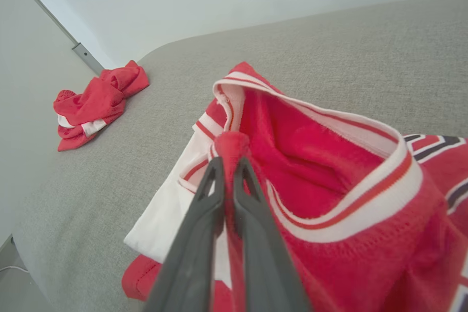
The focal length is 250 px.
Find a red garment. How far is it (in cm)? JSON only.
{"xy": [90, 109], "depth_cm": 35.4}
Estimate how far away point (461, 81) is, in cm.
16.5
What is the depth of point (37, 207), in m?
0.35
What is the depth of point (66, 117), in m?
0.37
